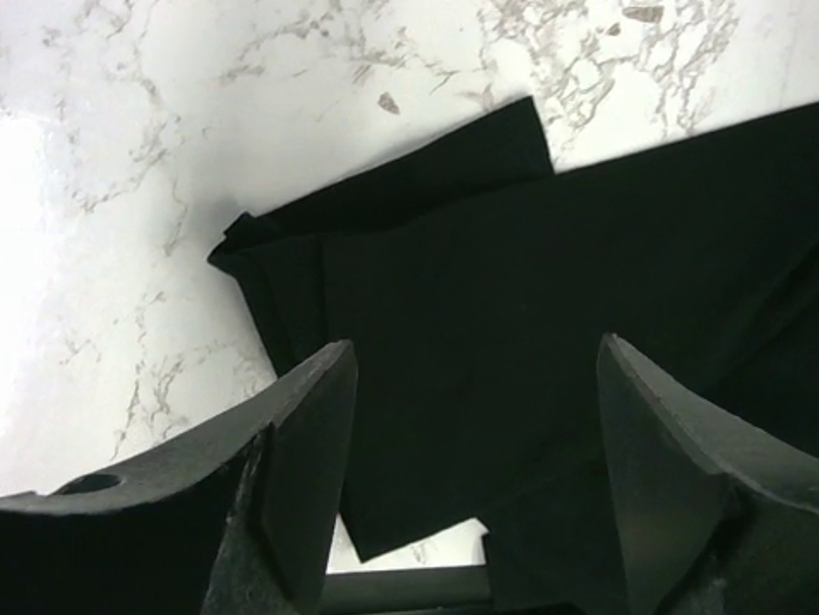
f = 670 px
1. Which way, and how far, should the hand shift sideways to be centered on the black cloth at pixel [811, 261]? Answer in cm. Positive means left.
-20.1
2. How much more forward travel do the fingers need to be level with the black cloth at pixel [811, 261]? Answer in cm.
18.0
